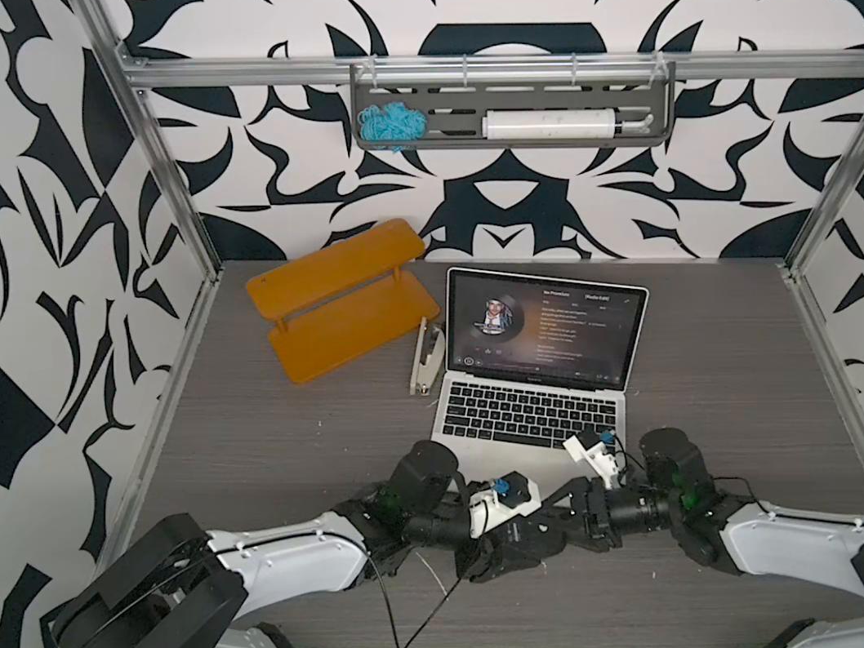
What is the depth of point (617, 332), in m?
0.956
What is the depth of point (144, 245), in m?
1.044
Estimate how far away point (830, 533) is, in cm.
52.9
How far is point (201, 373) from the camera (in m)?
1.064
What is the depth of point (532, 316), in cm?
96.2
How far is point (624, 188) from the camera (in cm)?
114.7
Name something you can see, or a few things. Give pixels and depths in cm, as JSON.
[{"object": "grey stapler", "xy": [430, 345], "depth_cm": 107.0}, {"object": "white paper roll", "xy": [585, 127], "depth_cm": 91.5}, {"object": "teal cloth ball", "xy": [397, 124], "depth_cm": 92.1}]
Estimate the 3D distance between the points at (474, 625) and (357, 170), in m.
0.761
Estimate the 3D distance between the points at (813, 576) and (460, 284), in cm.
58.9
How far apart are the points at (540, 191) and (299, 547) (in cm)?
79.3
